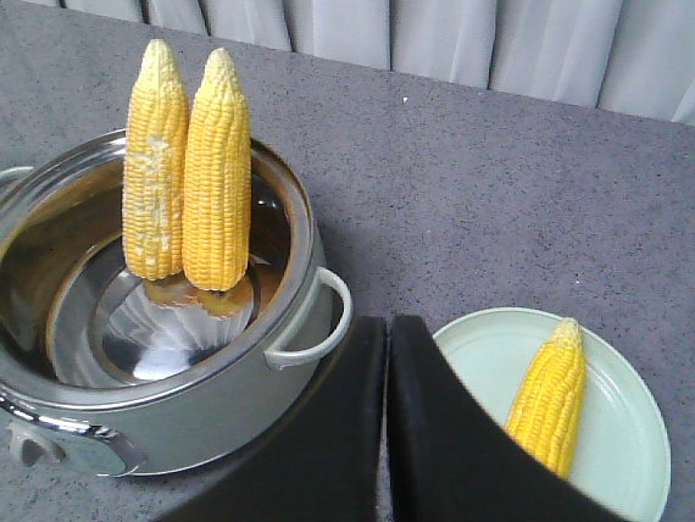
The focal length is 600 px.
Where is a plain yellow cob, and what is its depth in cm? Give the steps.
Location: (543, 421)
Edges: (521, 386), (581, 401)
Apparent size = sqrt((581 - 521)**2 + (401 - 386)**2) = 62 px
Real size ~ 4.2 cm
Depth = focal length * real size / apparent size = 600 * 4.2 / 62 = 40.6 cm
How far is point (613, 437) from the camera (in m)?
0.44
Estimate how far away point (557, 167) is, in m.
0.64
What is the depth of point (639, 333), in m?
0.51
